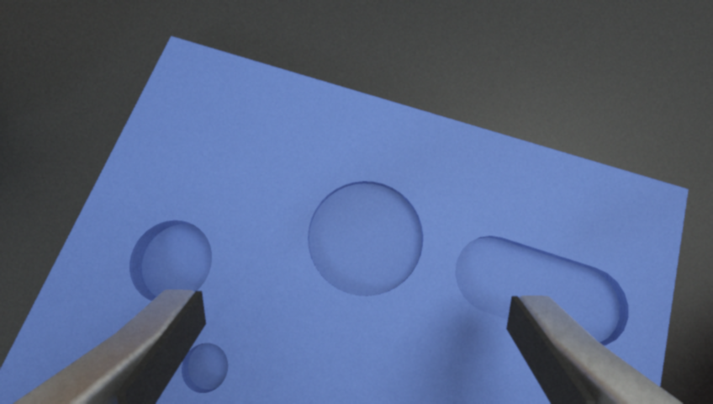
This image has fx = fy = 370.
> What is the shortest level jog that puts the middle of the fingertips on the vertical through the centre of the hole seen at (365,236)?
2.3 centimeters.
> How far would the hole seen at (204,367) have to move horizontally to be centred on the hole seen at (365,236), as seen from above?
6.5 centimeters.
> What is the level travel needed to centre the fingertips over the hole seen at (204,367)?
5.1 centimeters.
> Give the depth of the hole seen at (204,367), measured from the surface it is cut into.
0.4 centimeters.
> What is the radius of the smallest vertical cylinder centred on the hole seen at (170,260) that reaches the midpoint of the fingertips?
6.4 centimeters.
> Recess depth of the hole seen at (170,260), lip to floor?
0.7 centimeters.
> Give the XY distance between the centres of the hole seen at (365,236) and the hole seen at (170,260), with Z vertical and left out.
6.5 centimeters.
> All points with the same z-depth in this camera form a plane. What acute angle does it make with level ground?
13 degrees.
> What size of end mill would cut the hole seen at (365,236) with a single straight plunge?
3.9 centimeters.
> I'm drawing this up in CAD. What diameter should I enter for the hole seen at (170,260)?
2.8 centimeters.
